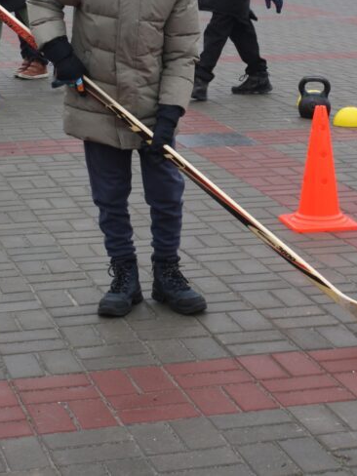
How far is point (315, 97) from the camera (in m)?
8.85
